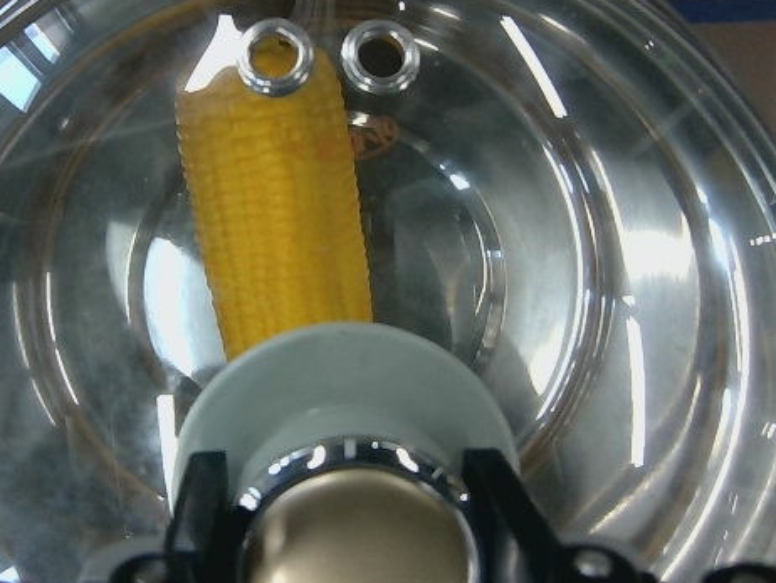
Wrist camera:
* **the long yellow corn cob located at (269, 162) side relative to gripper (left/right):** left
* **camera-to-long yellow corn cob located at (269, 162) distance:** 8.6 inches
* **Cam-frame gripper up/down to face the long yellow corn cob located at (269, 162):** up
